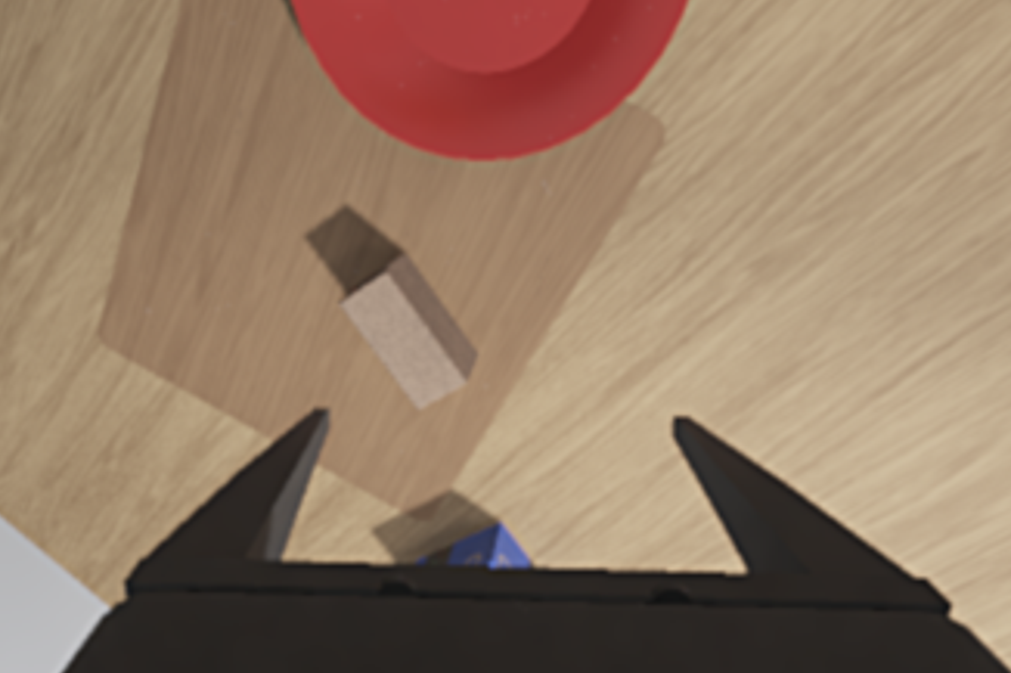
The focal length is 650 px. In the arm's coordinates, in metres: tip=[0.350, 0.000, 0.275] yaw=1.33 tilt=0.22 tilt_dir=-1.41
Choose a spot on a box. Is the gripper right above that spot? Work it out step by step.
Box: at (410, 330)
Going straight down, the gripper lands at: (557, 228)
Offset right in the picture: about -0.064 m
Offset up in the picture: about -0.047 m
Picture right, in the arm's axes = (cos(yaw), sin(yaw)) = (cos(1.33), sin(1.33)) = (0.238, 0.971)
Picture up, in the arm's axes = (-sin(yaw), cos(yaw)) = (-0.971, 0.238)
Move = offset right * picture right + offset up * picture up = -0.064 * (0.238, 0.971) + (-0.047) * (-0.971, 0.238) = (0.030, -0.073) m
Goal = tip + move = (0.350, 0.000) + (0.030, -0.073) = (0.380, -0.073) m
Distance to move = sqrt(0.030^2 + (-0.073)^2) = 0.079 m
Lined up (within 0.02 m)? 0.079 >= 0.02, so no
